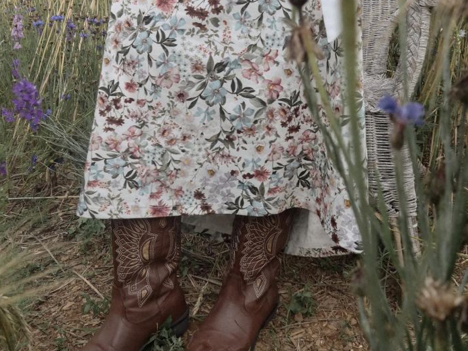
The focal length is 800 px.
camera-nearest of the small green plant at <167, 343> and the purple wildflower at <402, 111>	the purple wildflower
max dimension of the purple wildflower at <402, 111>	0.036 meters
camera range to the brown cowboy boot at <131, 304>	1.154 meters
